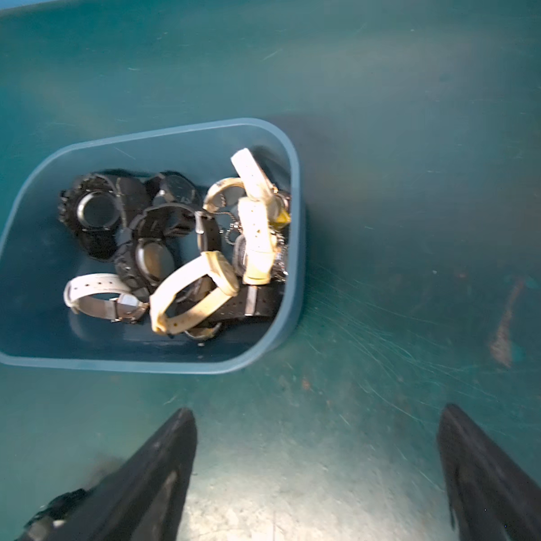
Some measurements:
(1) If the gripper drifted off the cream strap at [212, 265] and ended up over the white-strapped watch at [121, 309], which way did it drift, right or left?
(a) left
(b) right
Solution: a
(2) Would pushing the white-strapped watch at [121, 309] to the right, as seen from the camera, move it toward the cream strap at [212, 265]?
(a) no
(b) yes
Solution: b
